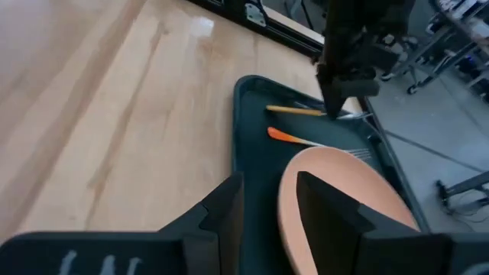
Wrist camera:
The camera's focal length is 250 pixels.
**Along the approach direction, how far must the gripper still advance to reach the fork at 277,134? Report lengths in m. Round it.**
About 0.28 m

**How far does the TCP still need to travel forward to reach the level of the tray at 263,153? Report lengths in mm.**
About 237 mm

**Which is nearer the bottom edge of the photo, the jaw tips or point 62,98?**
The jaw tips

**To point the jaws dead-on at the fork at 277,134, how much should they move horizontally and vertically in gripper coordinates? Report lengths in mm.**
Right by 40 mm, down by 80 mm

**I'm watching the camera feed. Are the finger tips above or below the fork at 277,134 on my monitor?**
Below

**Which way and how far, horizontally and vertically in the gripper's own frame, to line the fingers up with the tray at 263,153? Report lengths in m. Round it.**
Right by 0.02 m, down by 0.09 m

